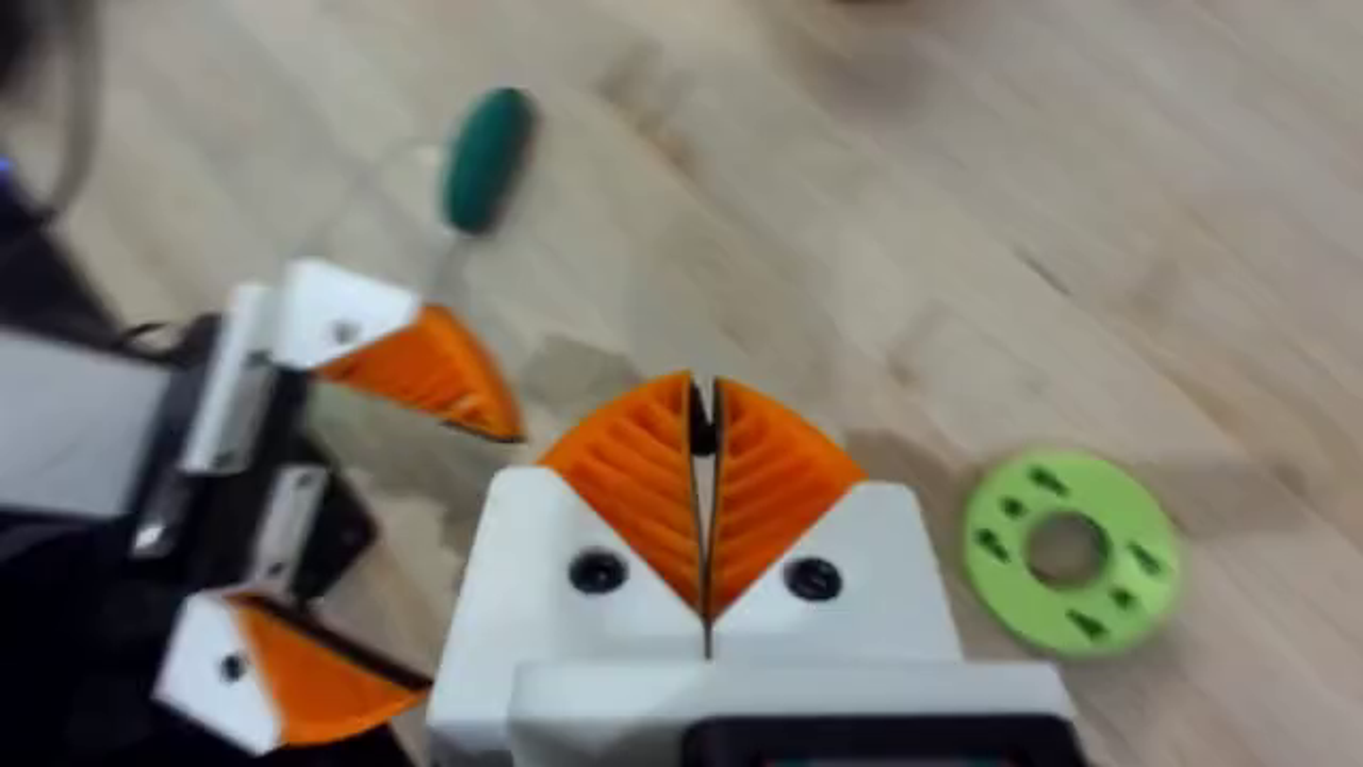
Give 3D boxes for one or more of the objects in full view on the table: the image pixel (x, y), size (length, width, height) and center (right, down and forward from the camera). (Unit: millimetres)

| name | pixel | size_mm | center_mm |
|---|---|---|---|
| lime green plastic ring | [1136, 589] | [88, 88, 19] | [179, 78, 361] |

